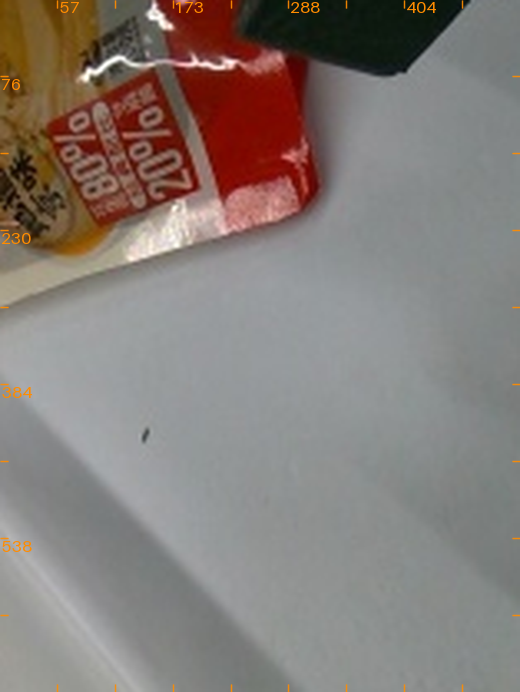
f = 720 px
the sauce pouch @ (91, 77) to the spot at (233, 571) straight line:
10.7 cm.
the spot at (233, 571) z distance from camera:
15.7 cm.
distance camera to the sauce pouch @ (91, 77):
15.6 cm.
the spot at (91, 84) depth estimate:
15.6 cm.
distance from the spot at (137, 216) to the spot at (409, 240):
6.0 cm.
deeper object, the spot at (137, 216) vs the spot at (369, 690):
The spot at (137, 216).
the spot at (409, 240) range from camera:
13.9 cm.
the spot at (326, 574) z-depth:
14.5 cm.
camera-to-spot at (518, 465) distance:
12.5 cm.
